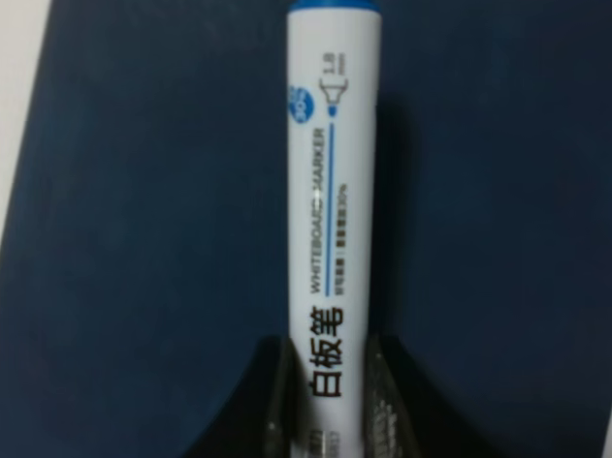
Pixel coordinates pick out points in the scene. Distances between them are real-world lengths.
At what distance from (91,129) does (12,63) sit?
2.7cm

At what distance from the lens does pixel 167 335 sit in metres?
0.146

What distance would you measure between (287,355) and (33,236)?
0.082 meters

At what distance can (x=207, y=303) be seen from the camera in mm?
145

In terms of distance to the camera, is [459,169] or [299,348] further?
[459,169]

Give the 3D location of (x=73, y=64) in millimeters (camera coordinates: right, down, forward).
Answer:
(-58, -41, 150)

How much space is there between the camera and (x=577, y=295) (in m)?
0.139

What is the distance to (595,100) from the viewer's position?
0.459 feet

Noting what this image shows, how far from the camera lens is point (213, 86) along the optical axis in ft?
0.482

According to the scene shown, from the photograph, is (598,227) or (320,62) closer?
(320,62)

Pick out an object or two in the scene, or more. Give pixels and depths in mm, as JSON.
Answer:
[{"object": "pen", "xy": [332, 190], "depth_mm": 99}]

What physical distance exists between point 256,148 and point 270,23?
3.1cm

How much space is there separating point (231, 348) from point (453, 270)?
5.7 centimetres

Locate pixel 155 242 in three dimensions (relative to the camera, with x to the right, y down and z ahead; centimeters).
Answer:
(-3.7, 0.3, 14.7)

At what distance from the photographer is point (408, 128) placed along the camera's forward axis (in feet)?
0.467

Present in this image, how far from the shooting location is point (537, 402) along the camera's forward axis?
5.45 inches

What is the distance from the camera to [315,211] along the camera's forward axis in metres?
0.100
